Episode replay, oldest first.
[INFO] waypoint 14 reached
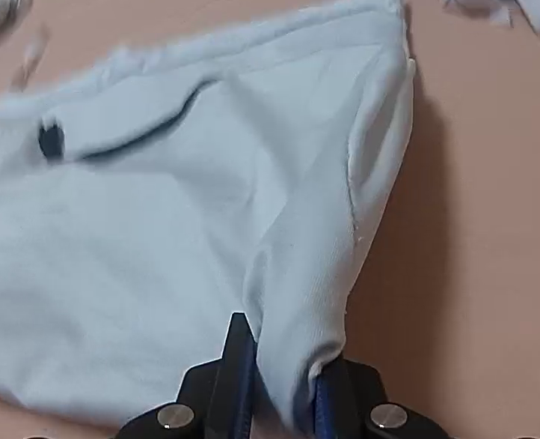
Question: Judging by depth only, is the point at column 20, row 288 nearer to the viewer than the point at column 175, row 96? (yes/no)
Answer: yes

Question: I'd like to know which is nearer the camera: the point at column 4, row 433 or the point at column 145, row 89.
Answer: the point at column 4, row 433

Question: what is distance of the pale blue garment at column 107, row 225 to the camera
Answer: 21.7 centimeters

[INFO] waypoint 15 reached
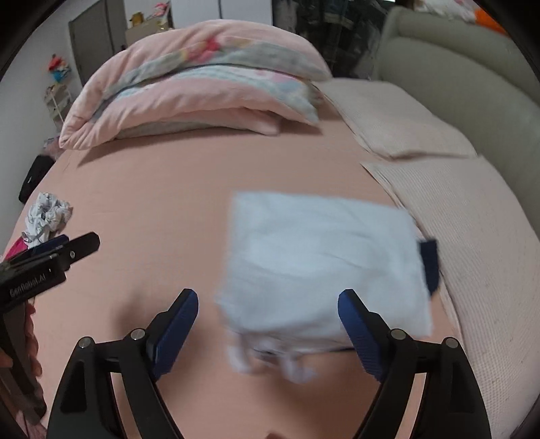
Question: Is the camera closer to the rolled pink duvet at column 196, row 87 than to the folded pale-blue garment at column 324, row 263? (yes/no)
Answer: no

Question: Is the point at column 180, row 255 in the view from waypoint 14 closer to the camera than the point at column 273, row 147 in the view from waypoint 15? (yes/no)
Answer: yes

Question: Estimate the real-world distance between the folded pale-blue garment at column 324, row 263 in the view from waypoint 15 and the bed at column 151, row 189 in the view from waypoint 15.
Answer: 39.4 centimeters

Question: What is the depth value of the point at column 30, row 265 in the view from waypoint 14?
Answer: 22.3 centimeters

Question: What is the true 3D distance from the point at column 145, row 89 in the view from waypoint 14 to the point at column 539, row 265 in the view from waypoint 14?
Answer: 25.2 centimeters

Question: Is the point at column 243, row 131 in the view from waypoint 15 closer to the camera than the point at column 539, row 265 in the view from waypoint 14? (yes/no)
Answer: no

